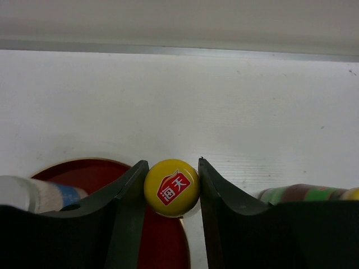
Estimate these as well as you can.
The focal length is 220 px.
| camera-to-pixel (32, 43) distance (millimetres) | 436 |
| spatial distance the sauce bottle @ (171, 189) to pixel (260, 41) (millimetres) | 414 |
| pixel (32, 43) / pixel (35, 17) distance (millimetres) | 59 |
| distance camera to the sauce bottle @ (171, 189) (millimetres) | 122 |
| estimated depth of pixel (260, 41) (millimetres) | 433 |
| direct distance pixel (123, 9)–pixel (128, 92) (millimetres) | 139 |
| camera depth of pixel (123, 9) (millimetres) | 373 |
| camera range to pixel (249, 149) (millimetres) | 374 |
